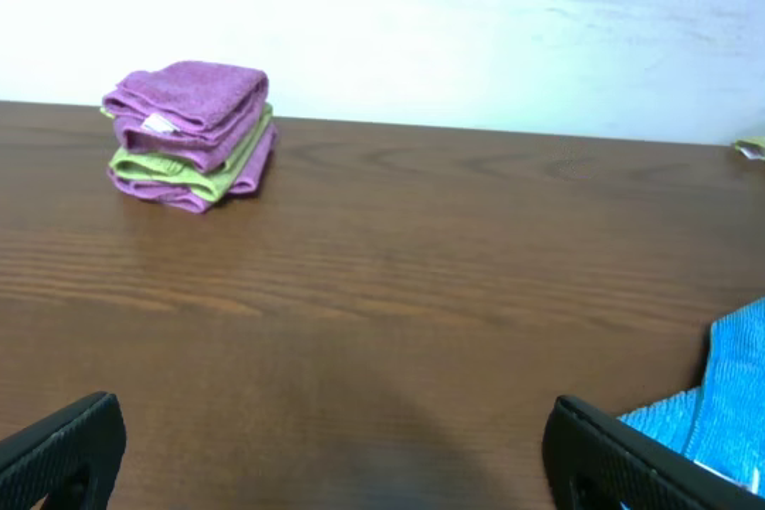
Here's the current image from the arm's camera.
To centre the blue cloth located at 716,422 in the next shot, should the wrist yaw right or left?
right
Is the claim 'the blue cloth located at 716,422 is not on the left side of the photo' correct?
yes
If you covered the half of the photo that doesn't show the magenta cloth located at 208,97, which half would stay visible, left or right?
left
